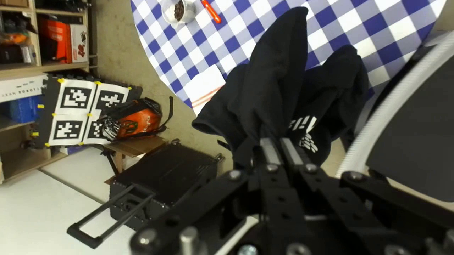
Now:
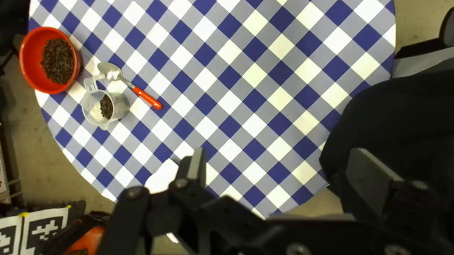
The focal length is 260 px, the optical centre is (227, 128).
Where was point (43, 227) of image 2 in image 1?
[109, 97]
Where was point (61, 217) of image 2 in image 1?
[123, 94]
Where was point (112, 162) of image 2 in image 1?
[173, 56]
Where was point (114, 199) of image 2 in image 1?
[168, 85]
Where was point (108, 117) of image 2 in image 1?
[178, 19]
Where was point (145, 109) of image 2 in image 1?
[208, 20]
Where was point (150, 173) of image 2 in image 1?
[198, 71]
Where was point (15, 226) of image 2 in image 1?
[90, 89]
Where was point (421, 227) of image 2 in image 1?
on the gripper
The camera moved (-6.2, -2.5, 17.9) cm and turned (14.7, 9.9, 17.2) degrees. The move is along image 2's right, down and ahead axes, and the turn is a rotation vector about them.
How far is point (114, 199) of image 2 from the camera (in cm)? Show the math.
Match in image 1: (168, 85)
Lens distortion: small
Without the rotation = (168, 85) rotated by (-14.7, -9.9, -17.2) degrees = (118, 178)
Disparity in y = 178 − 199 = -21 px
Pixels from centre = 178 − 128 = 50 px
Depth = (focal length × move down − pixels from centre × move ahead) / disparity = (260 × (-2.5) − 50 × 17.9) / (-21) = (-650 − 895) / (-21) = -1545 / (-21) = 73.6 cm
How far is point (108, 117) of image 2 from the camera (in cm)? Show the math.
Match in image 1: (178, 19)
Lens distortion: small
Without the rotation = (178, 19) rotated by (-14.7, -9.9, -17.2) degrees = (114, 112)
Disparity in x = 114 − 108 = 6 px, too small to triangulate
Estimated depth ≈ 64.9 cm
